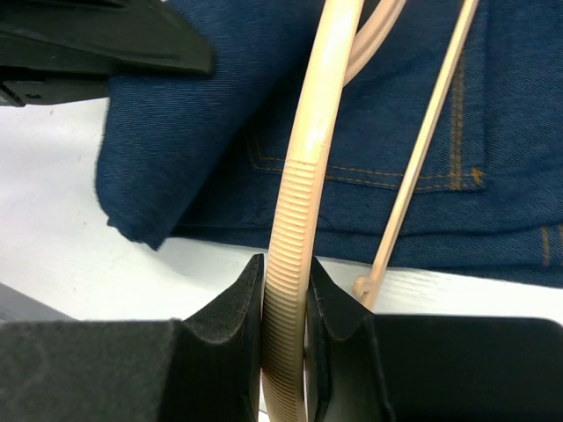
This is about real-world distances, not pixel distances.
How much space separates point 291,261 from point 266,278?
0.035 ft

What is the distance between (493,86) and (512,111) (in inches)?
0.69

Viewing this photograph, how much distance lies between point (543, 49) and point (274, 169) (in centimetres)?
15.2

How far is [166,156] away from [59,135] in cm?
21.9

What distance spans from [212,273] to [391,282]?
0.341 feet

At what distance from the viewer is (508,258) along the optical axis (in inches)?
6.21

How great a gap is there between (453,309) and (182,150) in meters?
0.14

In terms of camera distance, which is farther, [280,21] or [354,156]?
[354,156]

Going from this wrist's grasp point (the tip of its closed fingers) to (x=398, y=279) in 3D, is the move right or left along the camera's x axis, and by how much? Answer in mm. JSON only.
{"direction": "right", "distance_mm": 60}

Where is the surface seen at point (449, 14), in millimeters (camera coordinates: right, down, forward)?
(91, -111, 190)

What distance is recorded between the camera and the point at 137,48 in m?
0.12

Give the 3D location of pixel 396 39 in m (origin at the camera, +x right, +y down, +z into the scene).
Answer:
(0.063, -0.099, 0.196)

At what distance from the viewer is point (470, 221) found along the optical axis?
0.16 meters

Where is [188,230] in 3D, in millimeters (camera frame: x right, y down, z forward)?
(-62, 11, 220)

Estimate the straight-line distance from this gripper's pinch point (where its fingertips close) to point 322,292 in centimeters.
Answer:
4.9

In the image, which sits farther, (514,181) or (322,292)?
(514,181)

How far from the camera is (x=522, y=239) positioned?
157mm

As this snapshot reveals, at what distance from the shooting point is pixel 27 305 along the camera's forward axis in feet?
0.81

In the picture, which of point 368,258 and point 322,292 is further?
point 368,258

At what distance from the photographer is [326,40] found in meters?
0.10

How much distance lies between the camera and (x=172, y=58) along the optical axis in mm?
127

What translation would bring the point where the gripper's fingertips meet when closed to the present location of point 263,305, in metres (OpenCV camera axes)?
(-0.005, 0.005, -0.044)

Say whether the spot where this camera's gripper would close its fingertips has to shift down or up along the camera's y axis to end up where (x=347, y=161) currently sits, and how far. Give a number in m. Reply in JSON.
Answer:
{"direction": "up", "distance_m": 0.052}

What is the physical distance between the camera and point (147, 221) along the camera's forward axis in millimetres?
144

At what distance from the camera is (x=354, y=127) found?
19.6cm

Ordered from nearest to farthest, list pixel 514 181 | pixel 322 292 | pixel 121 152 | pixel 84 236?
1. pixel 322 292
2. pixel 121 152
3. pixel 514 181
4. pixel 84 236

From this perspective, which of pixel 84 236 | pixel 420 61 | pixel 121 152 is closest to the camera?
pixel 121 152
